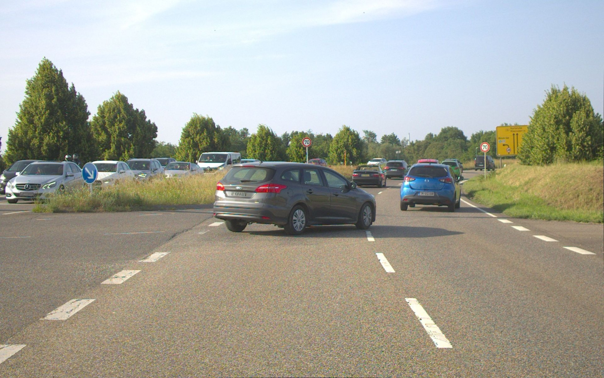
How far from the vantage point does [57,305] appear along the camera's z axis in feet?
37.1

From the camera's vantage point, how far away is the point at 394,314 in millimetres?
10734

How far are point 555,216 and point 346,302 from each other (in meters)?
19.0

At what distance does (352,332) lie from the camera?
9.79 meters

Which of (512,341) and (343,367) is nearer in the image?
(343,367)

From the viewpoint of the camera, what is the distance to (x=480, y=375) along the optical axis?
7.89 m

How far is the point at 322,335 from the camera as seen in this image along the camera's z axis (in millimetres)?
9565

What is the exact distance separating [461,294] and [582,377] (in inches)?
187

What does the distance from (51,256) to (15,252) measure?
2.88ft

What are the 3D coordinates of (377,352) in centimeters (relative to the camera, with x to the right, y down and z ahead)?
(63, 134, 872)

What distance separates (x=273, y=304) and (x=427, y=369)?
148 inches

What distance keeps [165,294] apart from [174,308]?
1134 mm

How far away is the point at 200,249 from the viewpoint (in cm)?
1856

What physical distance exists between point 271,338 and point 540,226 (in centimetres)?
1783

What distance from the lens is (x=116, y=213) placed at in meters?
29.4

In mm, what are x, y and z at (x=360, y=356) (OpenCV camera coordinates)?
(482, 1354, 8614)

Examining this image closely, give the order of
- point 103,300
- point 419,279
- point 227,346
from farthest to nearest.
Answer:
point 419,279 → point 103,300 → point 227,346

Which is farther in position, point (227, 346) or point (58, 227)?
point (58, 227)

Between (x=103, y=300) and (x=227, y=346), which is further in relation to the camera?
(x=103, y=300)

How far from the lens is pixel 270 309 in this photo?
11.2 m

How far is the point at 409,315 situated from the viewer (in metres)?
10.8

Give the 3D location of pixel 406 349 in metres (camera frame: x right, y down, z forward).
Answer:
(0.88, 1.35, 8.93)

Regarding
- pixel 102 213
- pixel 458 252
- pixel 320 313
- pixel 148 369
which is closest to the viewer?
pixel 148 369
